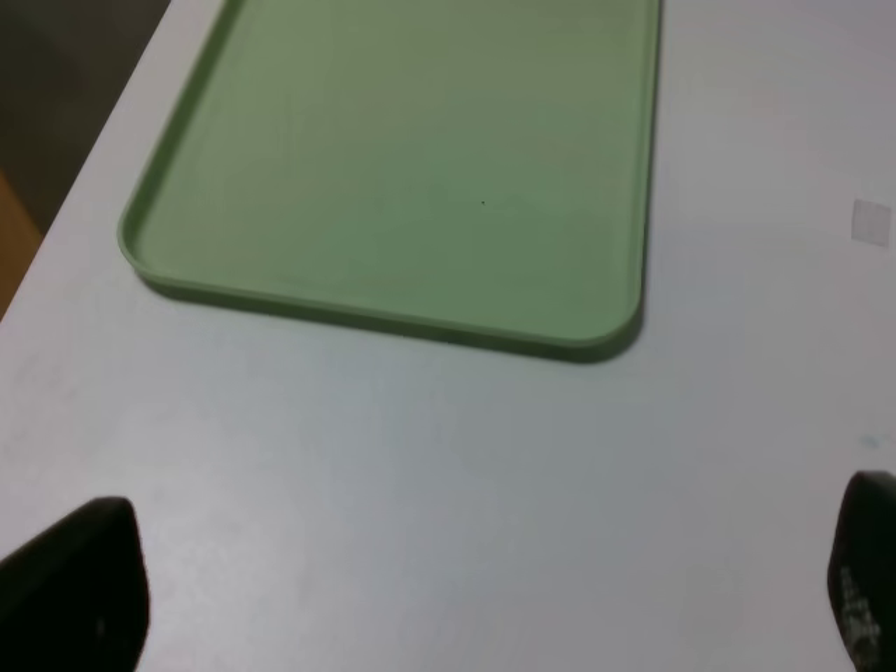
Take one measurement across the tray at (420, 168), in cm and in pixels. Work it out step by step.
Physical size ≈ 26.1 cm
Opposite edges: (157, 150), (649, 182)
Apparent size = √((649 - 157)² + (182 - 150)²) = 493 px
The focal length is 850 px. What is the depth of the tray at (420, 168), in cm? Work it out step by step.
Depth = focal length · physical size / apparent size = 850 · 26.1 / 493 = 45.0 cm
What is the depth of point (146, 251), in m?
0.427
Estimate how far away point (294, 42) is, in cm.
50.6
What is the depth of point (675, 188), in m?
0.452
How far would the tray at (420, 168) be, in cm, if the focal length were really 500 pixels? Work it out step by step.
Depth = focal length · physical size / apparent size = 500 · 26.1 / 493 = 26.5 cm
